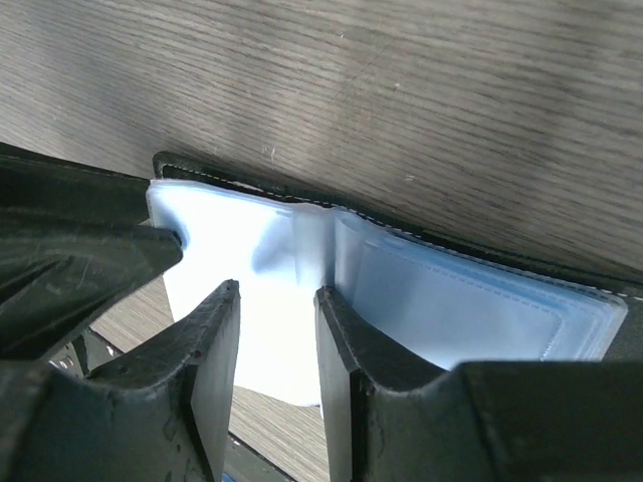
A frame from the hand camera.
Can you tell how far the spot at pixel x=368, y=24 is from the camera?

0.102 m

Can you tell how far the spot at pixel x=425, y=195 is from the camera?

0.117 m

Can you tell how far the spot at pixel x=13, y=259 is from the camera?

0.115 m

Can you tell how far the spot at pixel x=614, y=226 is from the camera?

0.099 m

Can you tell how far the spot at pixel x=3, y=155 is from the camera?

0.129 m

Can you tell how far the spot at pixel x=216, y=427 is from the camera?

0.099 m

